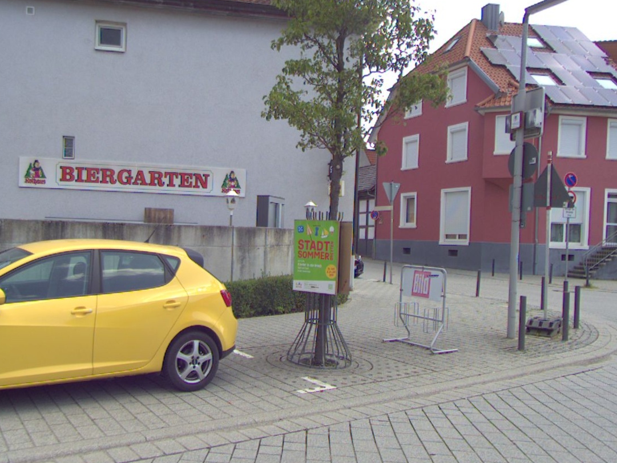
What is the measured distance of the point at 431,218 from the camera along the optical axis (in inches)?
1264

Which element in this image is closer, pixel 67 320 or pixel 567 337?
pixel 67 320

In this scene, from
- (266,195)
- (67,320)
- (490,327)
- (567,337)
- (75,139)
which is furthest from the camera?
(75,139)

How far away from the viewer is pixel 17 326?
14.4 feet

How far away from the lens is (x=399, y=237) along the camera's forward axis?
3439 centimetres

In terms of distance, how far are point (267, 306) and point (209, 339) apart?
17.8 ft

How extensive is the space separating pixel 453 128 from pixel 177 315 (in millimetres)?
27786

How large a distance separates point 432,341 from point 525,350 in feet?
4.07

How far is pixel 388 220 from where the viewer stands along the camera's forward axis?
35.3 m

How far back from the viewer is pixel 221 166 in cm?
1532

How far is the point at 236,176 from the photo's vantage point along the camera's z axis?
15.4 m

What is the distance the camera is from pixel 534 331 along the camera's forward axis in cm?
1006

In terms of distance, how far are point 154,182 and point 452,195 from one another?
20.0m

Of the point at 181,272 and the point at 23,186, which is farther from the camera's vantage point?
the point at 23,186

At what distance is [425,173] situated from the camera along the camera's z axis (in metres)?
32.7

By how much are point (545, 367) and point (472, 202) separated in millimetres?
22759

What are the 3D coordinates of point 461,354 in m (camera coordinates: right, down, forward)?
(1.99, 1.58, 7.86)

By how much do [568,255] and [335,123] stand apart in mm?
25231

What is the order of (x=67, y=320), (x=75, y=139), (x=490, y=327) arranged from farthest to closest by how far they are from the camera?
(x=75, y=139) → (x=490, y=327) → (x=67, y=320)

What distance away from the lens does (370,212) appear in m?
36.5

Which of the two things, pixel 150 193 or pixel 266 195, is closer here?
pixel 266 195

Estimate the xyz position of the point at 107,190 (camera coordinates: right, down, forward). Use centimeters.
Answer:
(-536, -104, 1433)

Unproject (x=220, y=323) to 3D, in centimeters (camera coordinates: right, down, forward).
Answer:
(-92, 91, 571)
